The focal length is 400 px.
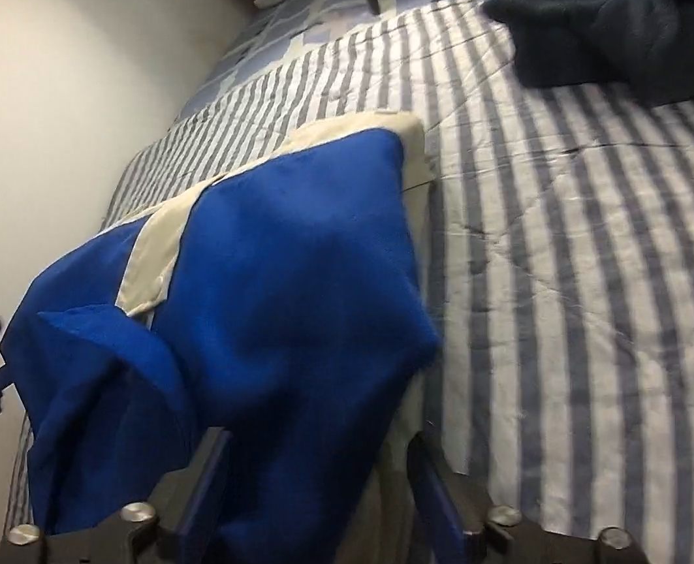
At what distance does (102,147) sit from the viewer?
0.568 meters

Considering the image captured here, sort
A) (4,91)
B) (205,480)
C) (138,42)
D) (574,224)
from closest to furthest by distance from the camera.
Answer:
(205,480), (574,224), (4,91), (138,42)

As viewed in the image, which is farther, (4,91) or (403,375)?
(4,91)

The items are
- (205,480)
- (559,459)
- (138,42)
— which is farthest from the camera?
(138,42)

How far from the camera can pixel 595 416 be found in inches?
4.67

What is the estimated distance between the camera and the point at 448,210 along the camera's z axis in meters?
0.207

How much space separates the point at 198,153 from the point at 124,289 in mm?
284

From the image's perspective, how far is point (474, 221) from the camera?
0.641 ft

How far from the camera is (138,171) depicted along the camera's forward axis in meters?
0.576

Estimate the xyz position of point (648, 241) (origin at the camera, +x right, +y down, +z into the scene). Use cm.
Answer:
(13.2, -2.2, 14.1)

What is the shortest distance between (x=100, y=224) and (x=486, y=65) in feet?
1.895

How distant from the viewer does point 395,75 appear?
0.320 meters

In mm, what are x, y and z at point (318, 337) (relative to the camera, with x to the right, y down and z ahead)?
(-9, 18, 134)

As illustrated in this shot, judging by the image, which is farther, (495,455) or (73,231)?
(73,231)

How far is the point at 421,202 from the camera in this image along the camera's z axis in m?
0.217

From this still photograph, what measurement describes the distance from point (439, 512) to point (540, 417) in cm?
7.1

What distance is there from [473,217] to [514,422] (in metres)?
0.104

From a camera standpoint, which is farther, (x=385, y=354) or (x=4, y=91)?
(x=4, y=91)

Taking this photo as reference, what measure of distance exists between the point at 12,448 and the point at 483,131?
0.616 meters

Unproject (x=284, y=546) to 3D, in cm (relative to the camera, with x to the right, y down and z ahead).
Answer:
(-1.9, 8.4, 11.0)

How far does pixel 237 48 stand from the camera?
0.791 meters

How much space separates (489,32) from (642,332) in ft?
0.939

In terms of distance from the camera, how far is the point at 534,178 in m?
0.189
